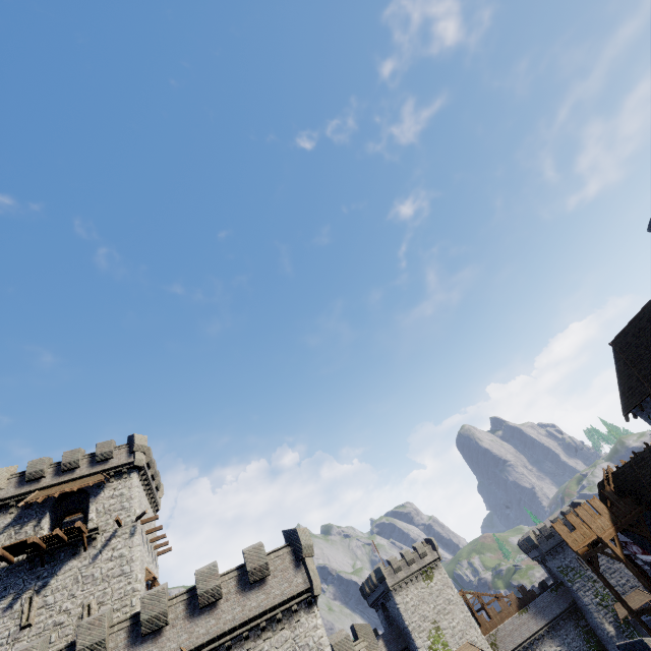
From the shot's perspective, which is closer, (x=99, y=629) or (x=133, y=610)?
(x=99, y=629)

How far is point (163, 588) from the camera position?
19438mm

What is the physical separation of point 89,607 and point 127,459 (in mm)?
10821

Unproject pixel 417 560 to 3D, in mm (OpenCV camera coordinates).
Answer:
(14503, 37099, 51281)

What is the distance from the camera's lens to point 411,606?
47.1m

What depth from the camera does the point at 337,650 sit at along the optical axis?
2175cm

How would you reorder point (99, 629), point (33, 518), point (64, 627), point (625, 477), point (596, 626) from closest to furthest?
point (99, 629) < point (64, 627) < point (33, 518) < point (625, 477) < point (596, 626)

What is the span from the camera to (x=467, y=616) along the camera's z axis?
1857 inches

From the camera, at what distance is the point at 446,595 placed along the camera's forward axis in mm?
48750

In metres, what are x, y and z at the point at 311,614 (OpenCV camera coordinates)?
(-0.85, 17.96, 20.20)

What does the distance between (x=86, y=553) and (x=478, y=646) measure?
51490 millimetres

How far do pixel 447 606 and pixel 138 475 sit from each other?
47.7m

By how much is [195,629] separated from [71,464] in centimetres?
1923

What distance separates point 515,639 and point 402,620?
16843 mm

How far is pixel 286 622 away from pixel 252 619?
2.05 m

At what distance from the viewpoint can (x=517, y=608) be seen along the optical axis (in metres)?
49.5

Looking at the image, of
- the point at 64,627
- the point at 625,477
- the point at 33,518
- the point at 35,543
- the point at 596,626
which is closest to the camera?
the point at 64,627

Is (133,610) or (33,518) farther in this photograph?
(33,518)

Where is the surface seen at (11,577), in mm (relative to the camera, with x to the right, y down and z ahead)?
(-22671, 18188, 23516)

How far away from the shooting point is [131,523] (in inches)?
1069

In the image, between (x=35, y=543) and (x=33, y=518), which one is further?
(x=33, y=518)

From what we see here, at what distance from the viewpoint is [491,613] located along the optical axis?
49438 millimetres

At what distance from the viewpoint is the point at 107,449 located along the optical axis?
100ft
